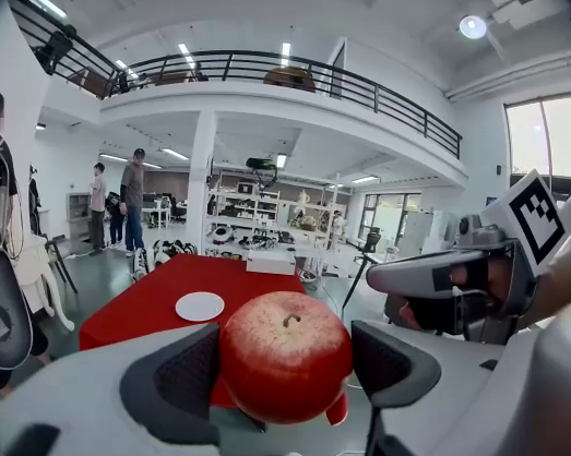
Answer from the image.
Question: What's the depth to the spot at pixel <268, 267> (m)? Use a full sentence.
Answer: By my estimate, the spot at pixel <268, 267> is 0.80 metres from the camera.

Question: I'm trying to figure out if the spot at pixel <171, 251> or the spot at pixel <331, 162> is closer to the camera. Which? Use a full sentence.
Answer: Of the spot at pixel <171, 251> and the spot at pixel <331, 162>, nearest the camera position is the spot at pixel <171, 251>.

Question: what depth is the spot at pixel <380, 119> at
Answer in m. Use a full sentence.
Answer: The estimated depth of the spot at pixel <380, 119> from the camera is 2.27 metres.

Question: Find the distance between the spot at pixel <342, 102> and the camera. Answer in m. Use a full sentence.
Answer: From where the picture was taken, the spot at pixel <342, 102> is about 2.17 metres away.

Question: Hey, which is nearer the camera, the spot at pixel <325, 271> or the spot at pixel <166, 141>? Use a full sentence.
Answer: Between the spot at pixel <325, 271> and the spot at pixel <166, 141>, the lens is nearest to the spot at pixel <325, 271>.

